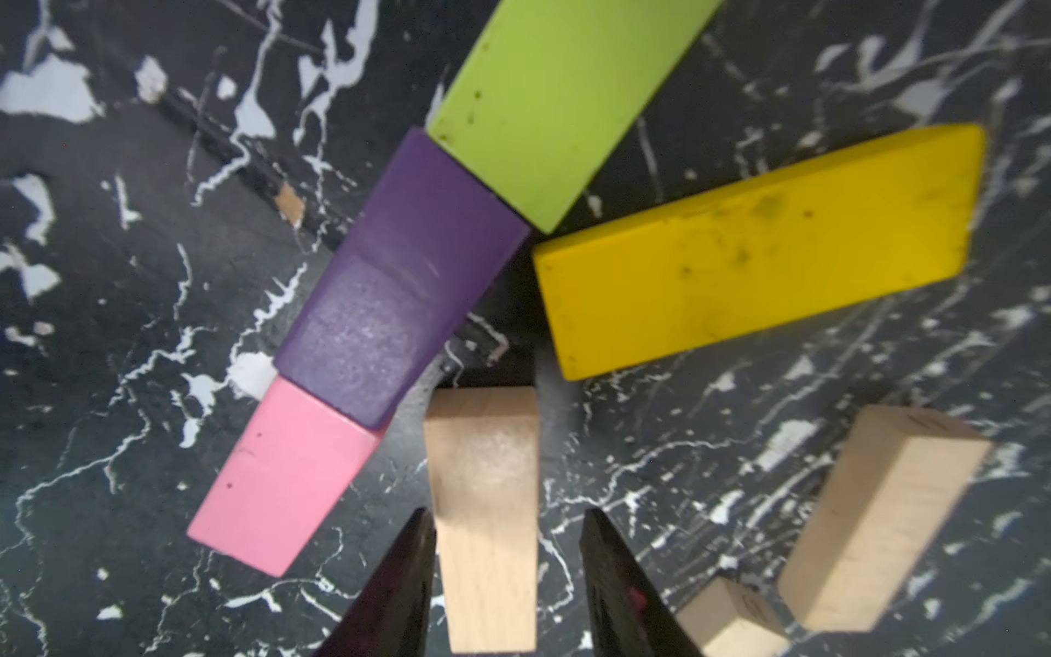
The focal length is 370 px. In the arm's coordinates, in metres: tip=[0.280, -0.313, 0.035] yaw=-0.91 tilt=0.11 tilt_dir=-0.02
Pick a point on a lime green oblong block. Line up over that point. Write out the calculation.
Lime green oblong block: pixel (544, 96)
Going straight down, the gripper lands at: (513, 506)
Offset right in the picture ≈ 0.006 m
Offset up in the picture ≈ 0.094 m
Picture right, in the arm's axes = (cos(yaw), sin(yaw)) = (cos(-0.91), sin(-0.91)) = (0.614, -0.790)
Picture up, in the arm's axes = (-sin(yaw), cos(yaw)) = (0.790, 0.614)
Move = offset right * picture right + offset up * picture up = 0.006 * (0.614, -0.790) + 0.094 * (0.790, 0.614) = (0.078, 0.053) m
Goal = tip + move = (0.280, -0.313) + (0.078, 0.053) = (0.358, -0.260) m
Length of the move = sqrt(0.078^2 + 0.053^2) = 0.094 m
Lined up before moving (within 0.02 m)? 0.094 >= 0.02, so no
